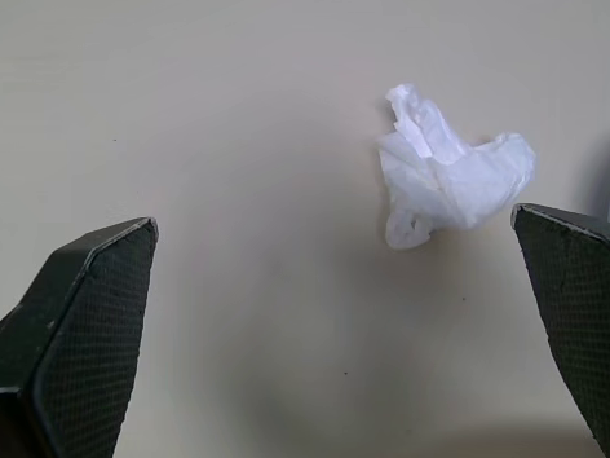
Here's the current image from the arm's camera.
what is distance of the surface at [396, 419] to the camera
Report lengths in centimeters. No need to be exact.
The depth is 16 centimetres.

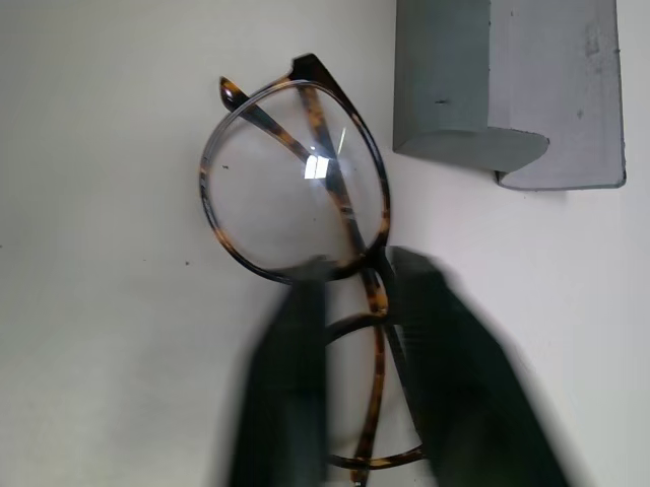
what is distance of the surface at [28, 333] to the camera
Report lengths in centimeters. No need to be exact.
The depth is 8 centimetres.

